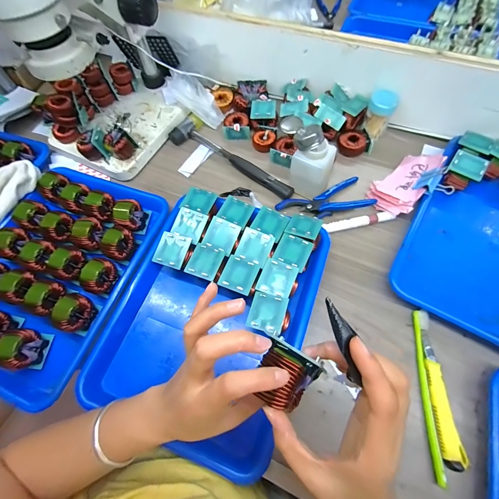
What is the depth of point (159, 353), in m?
0.360
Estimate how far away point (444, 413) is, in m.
0.337
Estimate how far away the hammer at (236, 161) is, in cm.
52.0
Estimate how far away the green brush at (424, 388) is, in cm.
34.0
